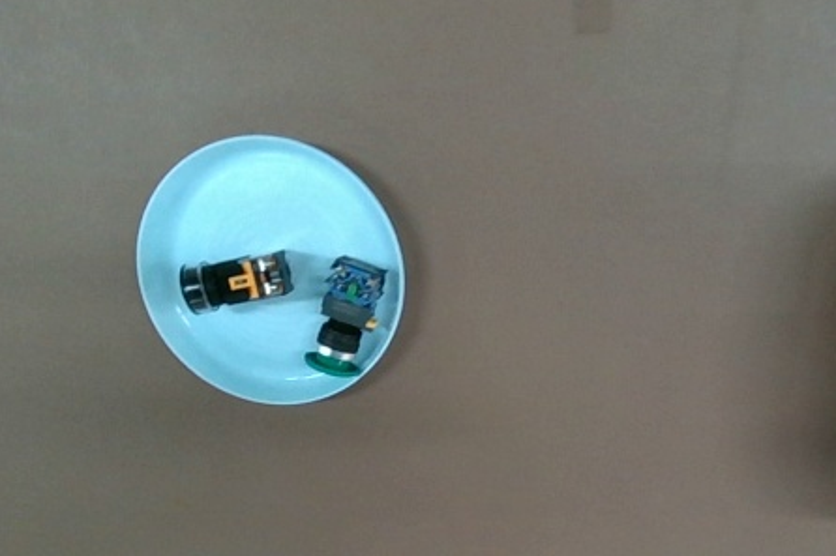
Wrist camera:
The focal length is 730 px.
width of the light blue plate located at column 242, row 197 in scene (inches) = 7
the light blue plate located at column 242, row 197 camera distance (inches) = 20
